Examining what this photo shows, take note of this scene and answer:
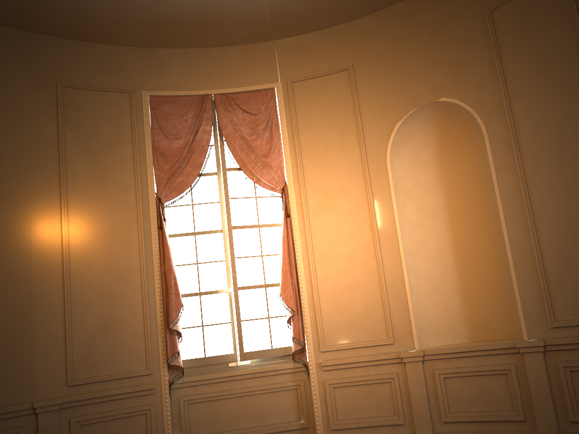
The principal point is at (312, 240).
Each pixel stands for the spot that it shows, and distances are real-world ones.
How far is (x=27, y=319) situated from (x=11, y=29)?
267cm

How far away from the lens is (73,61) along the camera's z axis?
4882 mm

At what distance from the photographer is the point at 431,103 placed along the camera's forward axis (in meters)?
4.75

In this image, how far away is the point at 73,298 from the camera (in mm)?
4436

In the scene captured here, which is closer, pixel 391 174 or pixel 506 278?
pixel 506 278

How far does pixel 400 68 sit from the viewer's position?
4.91 m

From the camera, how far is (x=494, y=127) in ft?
14.3

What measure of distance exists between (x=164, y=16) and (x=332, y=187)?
228 centimetres

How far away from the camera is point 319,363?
4.75 meters

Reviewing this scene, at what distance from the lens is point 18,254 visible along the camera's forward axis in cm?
428

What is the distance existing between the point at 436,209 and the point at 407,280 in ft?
2.78

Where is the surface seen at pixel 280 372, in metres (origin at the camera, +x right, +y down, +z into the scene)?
(-0.32, 1.31, 4.96)

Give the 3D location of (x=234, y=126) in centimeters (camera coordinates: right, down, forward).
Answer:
(-81, -118, 521)

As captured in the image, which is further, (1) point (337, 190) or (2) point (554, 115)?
(1) point (337, 190)

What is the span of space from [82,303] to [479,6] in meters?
4.44

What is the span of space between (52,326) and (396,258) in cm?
310

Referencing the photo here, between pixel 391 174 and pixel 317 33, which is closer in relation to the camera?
pixel 391 174

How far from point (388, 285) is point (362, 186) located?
1.00m

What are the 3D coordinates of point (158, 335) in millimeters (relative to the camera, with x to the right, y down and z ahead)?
(-1431, 885, 4658)

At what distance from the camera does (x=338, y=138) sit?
5.05 m

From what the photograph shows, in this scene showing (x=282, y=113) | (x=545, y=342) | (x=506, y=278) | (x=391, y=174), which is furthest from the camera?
(x=282, y=113)

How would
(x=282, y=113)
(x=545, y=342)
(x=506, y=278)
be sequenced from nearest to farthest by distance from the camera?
(x=545, y=342), (x=506, y=278), (x=282, y=113)

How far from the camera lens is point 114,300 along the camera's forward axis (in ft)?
15.1
